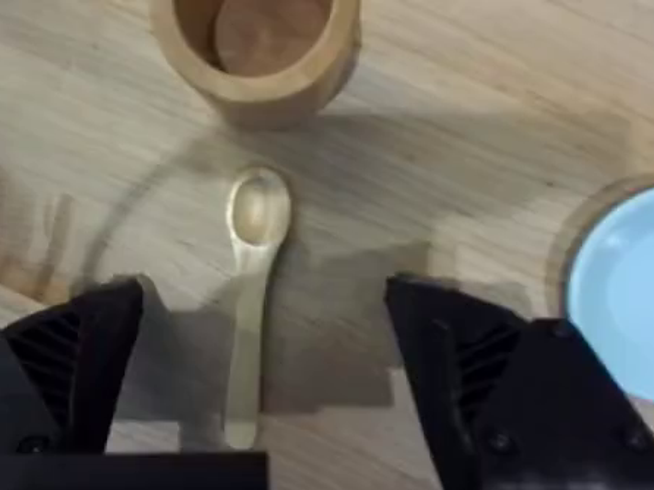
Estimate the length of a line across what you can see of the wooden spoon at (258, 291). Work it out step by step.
Real size ≈ 10.7 cm
Opposite edges: (256, 438), (260, 168)
Size in the image = √((260 - 256)² + (438 - 168)²) = 270 px
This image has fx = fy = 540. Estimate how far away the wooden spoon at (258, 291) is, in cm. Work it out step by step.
Depth = focal length × real size / size in the image = 540 × 10.7 / 270 = 21.4 cm
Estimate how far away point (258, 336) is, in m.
0.210
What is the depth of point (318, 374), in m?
0.213
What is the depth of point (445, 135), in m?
0.199
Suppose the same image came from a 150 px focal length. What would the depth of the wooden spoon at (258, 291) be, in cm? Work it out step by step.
Depth = focal length × real size / size in the image = 150 × 10.7 / 270 = 5.9 cm
